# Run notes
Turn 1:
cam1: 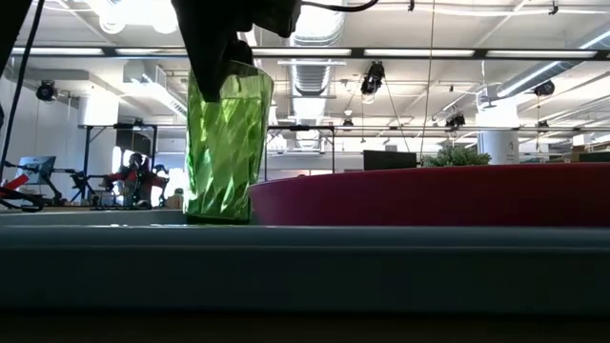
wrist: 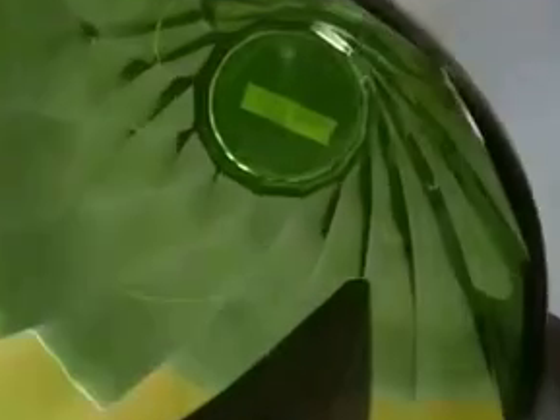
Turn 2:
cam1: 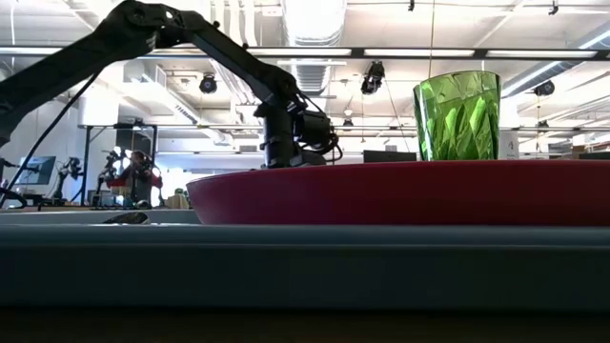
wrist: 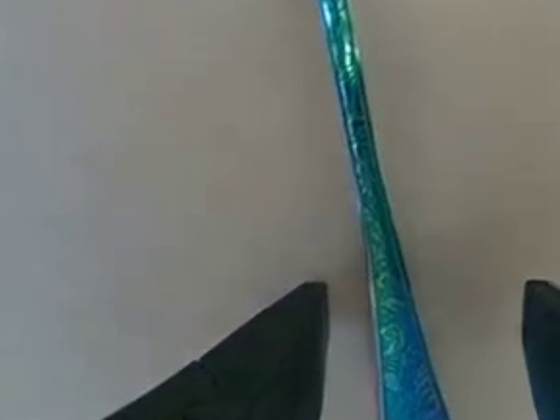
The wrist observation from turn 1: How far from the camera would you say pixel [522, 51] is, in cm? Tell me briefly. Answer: The range from the camera to pixel [522, 51] is 21.1 centimetres.
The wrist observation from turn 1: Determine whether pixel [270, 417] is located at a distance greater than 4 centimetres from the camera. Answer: yes
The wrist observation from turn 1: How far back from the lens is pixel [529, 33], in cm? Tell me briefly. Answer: Pixel [529, 33] is at a depth of 20.9 centimetres.
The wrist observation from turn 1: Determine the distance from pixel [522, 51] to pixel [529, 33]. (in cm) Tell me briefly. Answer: Going straight from pixel [522, 51] to pixel [529, 33] covers 0.6 centimetres.
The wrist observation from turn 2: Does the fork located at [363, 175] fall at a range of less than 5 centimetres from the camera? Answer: no
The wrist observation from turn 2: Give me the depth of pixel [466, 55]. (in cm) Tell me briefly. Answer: The distance between the lens and pixel [466, 55] is 9.3 centimetres.
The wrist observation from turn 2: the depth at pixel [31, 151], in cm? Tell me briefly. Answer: In camera coordinates, pixel [31, 151] has a depth of 9.6 centimetres.
